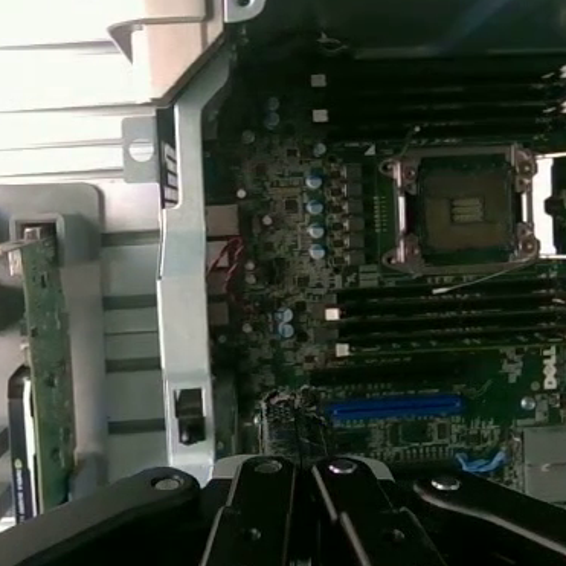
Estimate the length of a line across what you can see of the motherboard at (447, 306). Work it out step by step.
Real span ~ 24.1 cm
Endpoints: (447, 60), (447, 459)
Apparent span = 459 - 60 = 399 px
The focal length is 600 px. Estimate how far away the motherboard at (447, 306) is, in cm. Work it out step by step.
Distance from the camera = focal length * real span / apparent span = 600 * 24.1 / 399 = 36.2 cm
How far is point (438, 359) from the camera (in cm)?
36.2
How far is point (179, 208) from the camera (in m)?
0.22
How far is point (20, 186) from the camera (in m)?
0.37
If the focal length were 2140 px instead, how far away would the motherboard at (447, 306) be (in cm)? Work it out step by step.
Distance from the camera = focal length * real span / apparent span = 2140 * 24.1 / 399 = 129.3 cm
